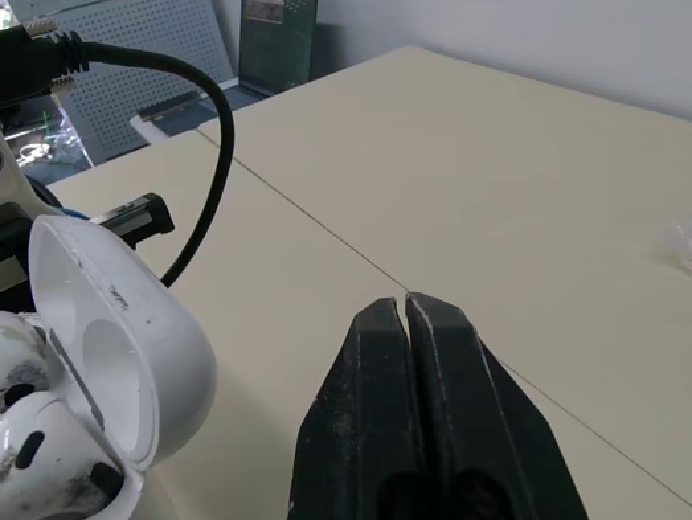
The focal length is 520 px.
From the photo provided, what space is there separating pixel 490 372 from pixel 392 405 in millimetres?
16

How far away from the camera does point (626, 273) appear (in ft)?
1.261

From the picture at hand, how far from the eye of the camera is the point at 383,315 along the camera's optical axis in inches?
3.26

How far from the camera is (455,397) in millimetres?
65

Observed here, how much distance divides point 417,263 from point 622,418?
19.4cm

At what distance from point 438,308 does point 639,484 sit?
246mm

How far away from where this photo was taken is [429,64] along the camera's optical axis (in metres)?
0.804

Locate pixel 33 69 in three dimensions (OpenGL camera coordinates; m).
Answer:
(-0.088, 0.054, -0.147)

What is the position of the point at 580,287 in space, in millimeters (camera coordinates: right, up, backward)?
(175, -21, -380)

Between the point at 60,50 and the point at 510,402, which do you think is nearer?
the point at 510,402

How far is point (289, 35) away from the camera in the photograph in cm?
102.9

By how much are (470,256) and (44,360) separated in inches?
13.91

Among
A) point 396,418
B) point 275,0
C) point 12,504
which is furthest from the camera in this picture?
point 275,0

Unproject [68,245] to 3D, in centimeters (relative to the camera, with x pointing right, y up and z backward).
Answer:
(-5.3, 0.3, -10.0)

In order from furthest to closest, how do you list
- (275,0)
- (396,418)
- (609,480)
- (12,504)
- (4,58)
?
(275,0)
(609,480)
(4,58)
(12,504)
(396,418)

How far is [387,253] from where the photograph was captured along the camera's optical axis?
450 mm

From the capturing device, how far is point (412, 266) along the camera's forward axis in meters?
0.429

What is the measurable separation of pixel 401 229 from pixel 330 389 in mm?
409

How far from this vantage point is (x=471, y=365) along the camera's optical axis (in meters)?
0.070

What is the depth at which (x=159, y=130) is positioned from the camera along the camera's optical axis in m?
1.212

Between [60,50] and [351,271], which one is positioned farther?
[351,271]

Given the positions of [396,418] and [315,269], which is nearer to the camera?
[396,418]

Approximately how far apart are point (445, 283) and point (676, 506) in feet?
0.679
